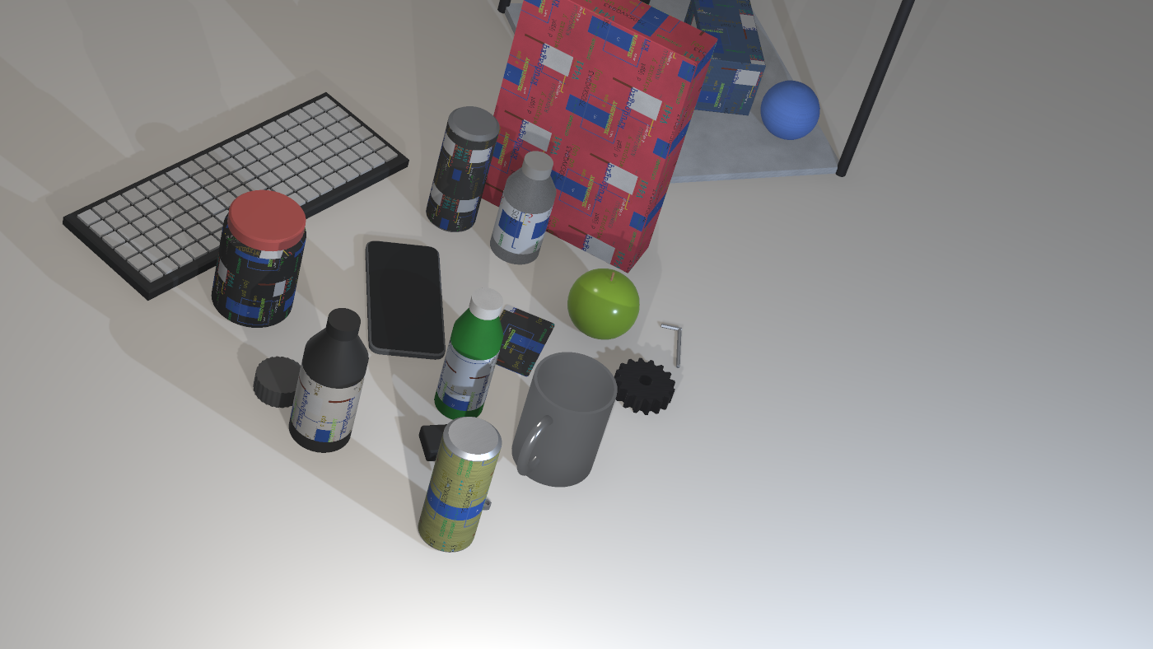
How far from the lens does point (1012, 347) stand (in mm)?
2641

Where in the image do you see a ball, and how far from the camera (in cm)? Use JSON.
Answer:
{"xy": [790, 109], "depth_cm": 274.5}

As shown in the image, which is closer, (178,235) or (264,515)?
(264,515)

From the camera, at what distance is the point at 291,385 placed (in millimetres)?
2339

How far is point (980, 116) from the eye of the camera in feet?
9.59

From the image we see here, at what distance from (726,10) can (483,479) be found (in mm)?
834

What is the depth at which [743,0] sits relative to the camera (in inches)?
111.73

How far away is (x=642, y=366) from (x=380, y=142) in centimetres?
39.2

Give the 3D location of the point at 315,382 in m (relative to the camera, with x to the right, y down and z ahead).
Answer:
(-0.238, 0.053, 2.255)

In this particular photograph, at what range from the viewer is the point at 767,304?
8.540 ft

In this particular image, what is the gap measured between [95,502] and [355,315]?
286mm

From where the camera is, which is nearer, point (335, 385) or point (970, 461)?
point (335, 385)

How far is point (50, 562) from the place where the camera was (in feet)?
7.07

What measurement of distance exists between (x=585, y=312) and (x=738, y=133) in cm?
41.4

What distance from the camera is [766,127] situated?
9.108 feet

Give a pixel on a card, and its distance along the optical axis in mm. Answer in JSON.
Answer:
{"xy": [522, 339], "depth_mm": 2481}

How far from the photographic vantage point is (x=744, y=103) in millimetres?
2795

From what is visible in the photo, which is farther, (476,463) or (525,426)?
(525,426)

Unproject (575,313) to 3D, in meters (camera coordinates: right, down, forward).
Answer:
(-0.001, -0.011, 2.476)
